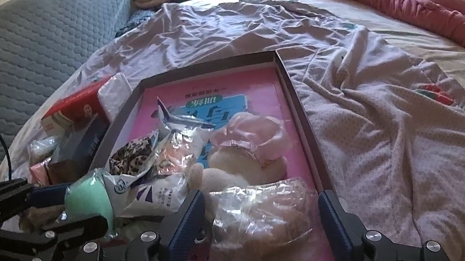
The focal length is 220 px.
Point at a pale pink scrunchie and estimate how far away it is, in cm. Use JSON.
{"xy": [260, 135], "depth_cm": 16.7}
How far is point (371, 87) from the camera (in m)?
0.234
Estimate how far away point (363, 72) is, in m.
0.277
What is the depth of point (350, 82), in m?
0.272
